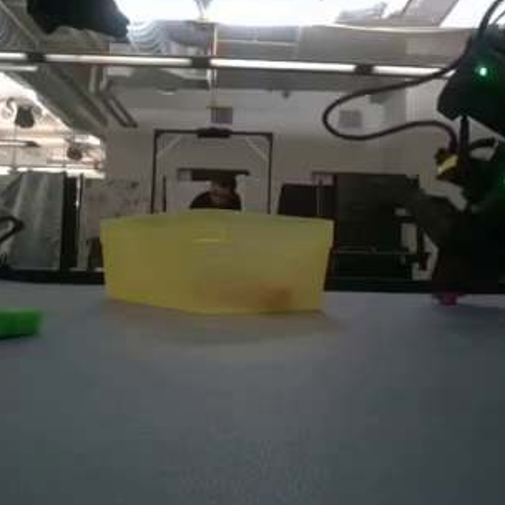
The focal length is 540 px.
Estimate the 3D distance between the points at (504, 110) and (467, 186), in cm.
7.9
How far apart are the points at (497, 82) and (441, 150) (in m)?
0.085
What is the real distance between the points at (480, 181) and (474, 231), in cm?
6.1
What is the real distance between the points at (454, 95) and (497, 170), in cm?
8.0
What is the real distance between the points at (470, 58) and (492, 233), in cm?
14.8
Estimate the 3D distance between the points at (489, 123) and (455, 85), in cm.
4.2
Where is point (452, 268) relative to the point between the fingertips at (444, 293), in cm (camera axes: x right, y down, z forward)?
-0.7, -2.9, -4.2
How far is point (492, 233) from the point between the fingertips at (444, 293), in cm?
9.0
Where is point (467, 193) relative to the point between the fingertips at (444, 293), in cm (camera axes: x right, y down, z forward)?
0.4, -9.6, -4.8
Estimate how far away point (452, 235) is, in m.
0.419
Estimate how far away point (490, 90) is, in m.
0.431
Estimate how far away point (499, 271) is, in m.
0.503
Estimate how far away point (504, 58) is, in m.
0.436
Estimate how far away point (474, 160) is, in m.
0.484
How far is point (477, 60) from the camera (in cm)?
43.5
